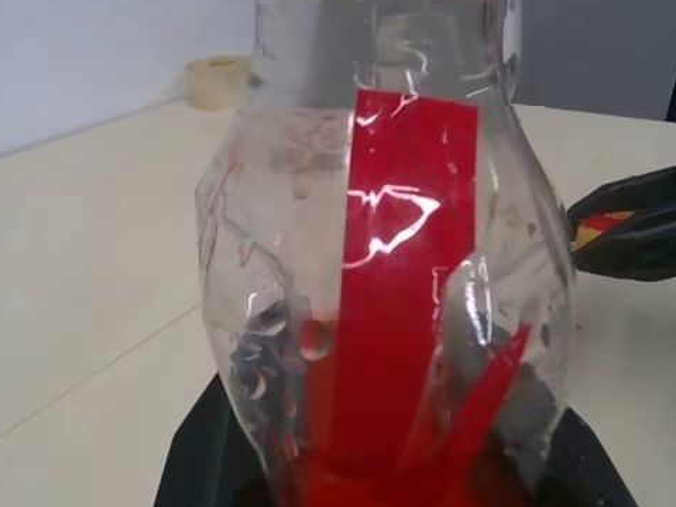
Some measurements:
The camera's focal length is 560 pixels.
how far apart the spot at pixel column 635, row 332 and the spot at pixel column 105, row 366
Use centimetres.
It's about 27.8 cm.
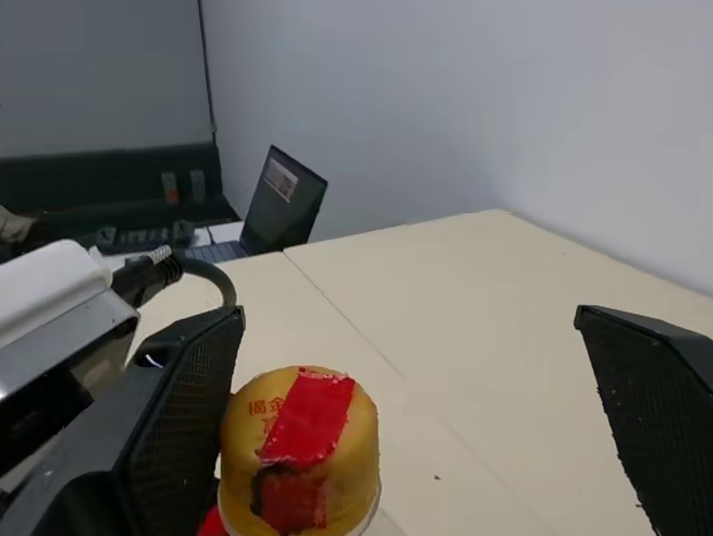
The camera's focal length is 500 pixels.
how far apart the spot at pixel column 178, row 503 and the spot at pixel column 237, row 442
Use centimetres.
It's about 1.6 cm.
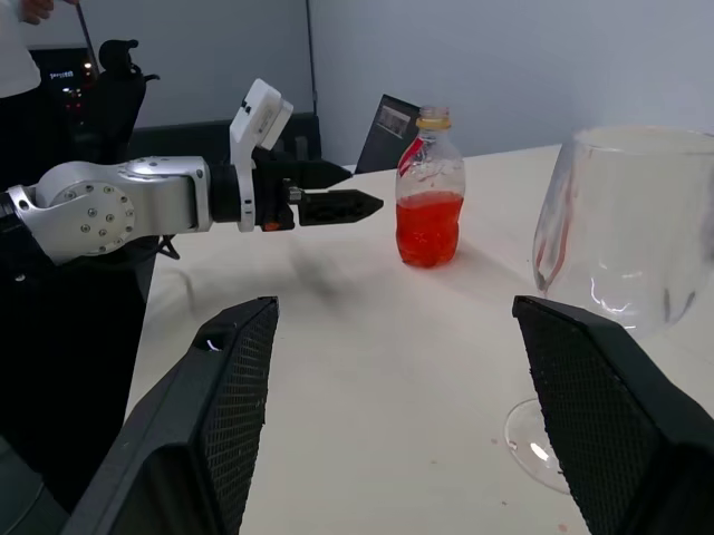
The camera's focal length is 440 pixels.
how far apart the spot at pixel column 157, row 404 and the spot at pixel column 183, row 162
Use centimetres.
It's about 31.4 cm.
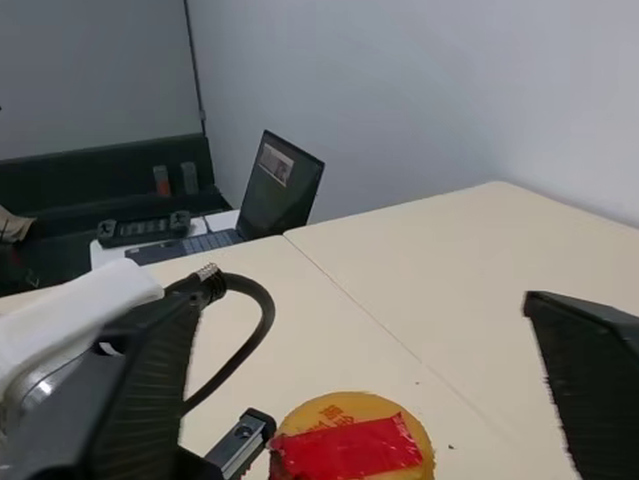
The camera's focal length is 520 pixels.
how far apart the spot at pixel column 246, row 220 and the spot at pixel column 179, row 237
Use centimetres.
It's about 13.7 cm.
